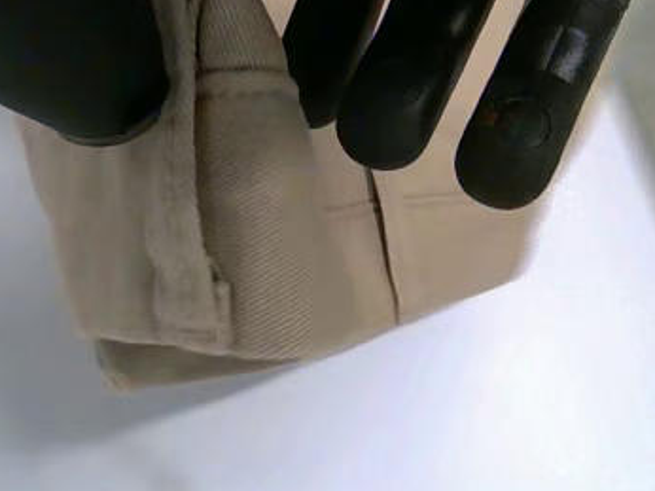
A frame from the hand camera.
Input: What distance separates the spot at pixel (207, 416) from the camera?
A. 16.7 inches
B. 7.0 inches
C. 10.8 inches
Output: C. 10.8 inches
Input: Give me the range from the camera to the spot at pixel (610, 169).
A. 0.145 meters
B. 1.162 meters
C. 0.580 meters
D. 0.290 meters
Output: C. 0.580 meters
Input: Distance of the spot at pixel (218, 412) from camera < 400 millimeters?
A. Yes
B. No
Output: A. Yes
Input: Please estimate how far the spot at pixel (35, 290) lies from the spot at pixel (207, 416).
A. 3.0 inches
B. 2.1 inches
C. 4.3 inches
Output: A. 3.0 inches
